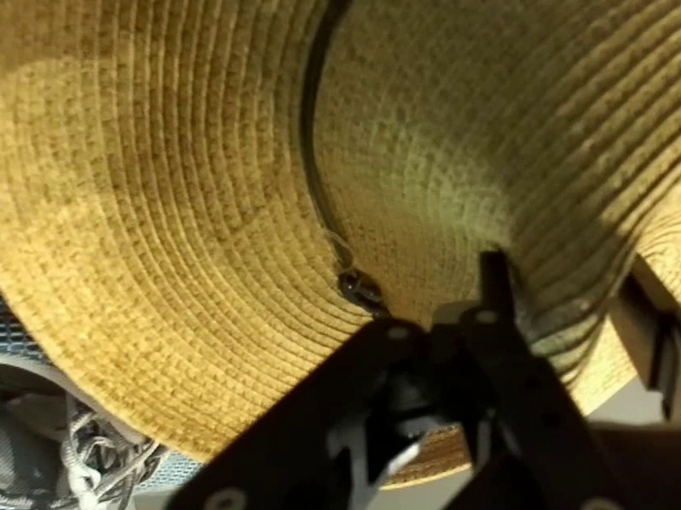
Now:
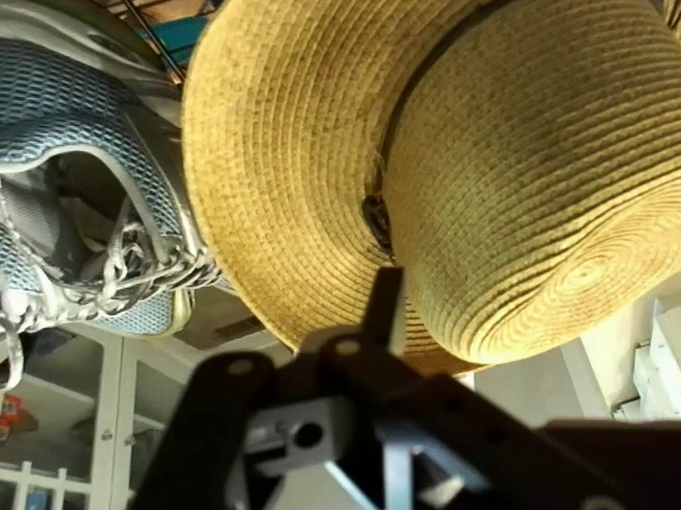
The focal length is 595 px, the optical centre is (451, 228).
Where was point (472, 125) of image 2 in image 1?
[405, 163]
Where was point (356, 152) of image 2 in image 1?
[295, 238]
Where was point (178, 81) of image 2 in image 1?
hidden
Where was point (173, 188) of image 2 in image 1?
hidden
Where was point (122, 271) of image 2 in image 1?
[92, 477]
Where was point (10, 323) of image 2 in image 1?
out of view
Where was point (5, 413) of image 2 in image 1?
out of view
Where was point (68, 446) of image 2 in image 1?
out of view
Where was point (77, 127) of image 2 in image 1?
out of view
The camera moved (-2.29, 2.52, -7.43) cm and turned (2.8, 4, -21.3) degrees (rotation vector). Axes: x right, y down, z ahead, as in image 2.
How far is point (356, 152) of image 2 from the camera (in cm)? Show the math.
In image 1: (295, 238)
Lens distortion: small
With the camera's turn undone = (295, 238) rotated by (-2.8, -4, 21.3) degrees = (253, 201)
Disparity in x = 253 − 356 = -103 px
Pixels from centre = 253 − 451 = -198 px
Depth = (focal length × move right − pixels from centre × move ahead) / disparity = (595 × (-2.29) − (-198) × (-7.43)) / (-103) = (-1362.55 − 1471.14) / (-103) = -2833.69 / (-103) = 27.5 cm
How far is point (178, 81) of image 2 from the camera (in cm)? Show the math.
In image 1: hidden, so can't triangulate
Depth ≈ 32.8 cm
